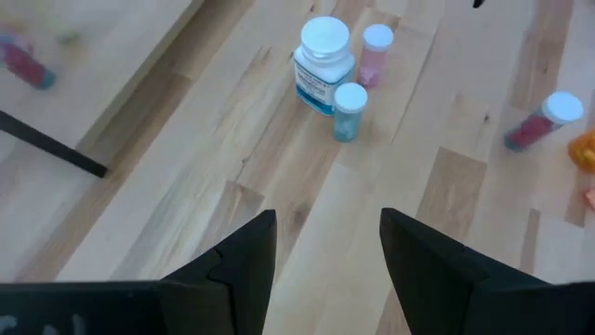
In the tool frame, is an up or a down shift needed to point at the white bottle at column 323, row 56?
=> In the gripper frame, the vertical direction toward the white bottle at column 323, row 56 is up.
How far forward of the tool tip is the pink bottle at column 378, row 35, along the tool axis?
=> Something like 19.4 centimetres.
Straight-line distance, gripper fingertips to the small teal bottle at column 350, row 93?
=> Around 16.1 centimetres to the small teal bottle at column 350, row 93.
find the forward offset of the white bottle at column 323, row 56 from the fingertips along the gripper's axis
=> Something like 15.5 centimetres.
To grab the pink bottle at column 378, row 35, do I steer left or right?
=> From what I can see, right.
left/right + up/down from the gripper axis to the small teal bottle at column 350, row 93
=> To center the small teal bottle at column 350, row 93 on the tool axis, the gripper moves 3.0 centimetres to the right and 3.1 centimetres up.
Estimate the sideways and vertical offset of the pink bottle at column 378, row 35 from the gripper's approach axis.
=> The alignment correction needed for the pink bottle at column 378, row 35 in the gripper's own frame is 5.9 centimetres to the right and 7.7 centimetres up.
